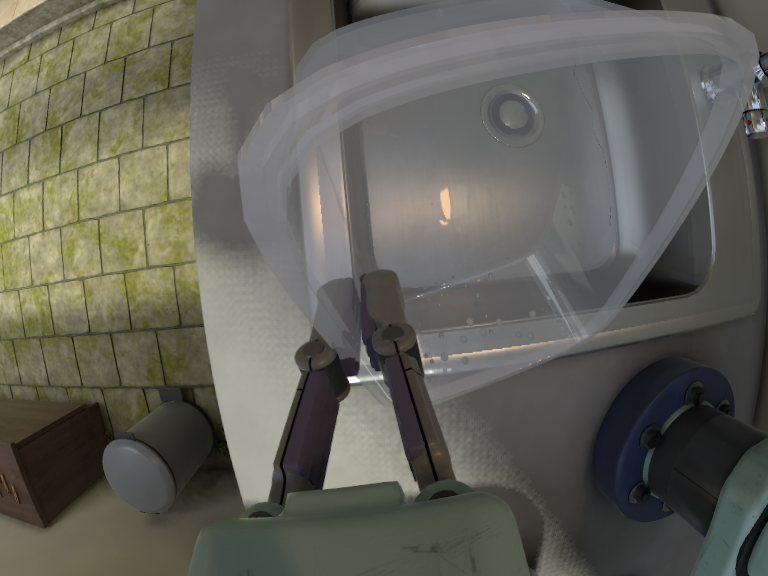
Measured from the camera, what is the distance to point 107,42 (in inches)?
42.91

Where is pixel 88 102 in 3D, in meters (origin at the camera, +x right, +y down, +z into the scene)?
(-1.145, -0.719, 1.109)

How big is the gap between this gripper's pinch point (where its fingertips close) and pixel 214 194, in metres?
0.22

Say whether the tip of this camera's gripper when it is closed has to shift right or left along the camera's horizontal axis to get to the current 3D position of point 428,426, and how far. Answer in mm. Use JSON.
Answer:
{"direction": "right", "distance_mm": 17}

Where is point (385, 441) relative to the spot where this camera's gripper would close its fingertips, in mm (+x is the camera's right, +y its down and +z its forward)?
(9, 119, 185)

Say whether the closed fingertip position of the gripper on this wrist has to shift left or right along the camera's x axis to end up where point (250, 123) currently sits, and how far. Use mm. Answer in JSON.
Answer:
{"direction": "left", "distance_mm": 100}

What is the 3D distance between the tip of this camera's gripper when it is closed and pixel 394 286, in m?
0.01

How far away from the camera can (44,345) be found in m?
1.18

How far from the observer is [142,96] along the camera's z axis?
3.701 feet

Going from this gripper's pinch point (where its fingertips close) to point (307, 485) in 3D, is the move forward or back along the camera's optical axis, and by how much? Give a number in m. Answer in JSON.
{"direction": "back", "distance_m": 0.053}

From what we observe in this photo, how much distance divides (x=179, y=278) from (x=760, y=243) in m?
1.42

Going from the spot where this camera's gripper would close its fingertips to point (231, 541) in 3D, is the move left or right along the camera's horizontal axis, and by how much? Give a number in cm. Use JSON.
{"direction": "left", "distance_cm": 1.7}

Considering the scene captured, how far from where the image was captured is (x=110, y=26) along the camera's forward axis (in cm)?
108.4

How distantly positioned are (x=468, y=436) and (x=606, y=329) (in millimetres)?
155

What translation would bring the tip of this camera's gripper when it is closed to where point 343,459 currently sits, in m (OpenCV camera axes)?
(-0.027, 0.136, 0.185)

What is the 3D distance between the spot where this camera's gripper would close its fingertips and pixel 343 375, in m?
0.03

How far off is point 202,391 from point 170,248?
1.625ft

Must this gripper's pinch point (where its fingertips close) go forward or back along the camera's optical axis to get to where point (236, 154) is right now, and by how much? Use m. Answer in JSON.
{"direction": "forward", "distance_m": 0.160}

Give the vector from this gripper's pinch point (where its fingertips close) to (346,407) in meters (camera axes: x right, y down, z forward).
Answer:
(-0.023, 0.087, 0.181)

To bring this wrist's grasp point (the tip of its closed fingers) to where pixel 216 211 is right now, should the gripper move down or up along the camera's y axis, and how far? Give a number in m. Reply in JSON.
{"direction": "up", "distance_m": 0.071}
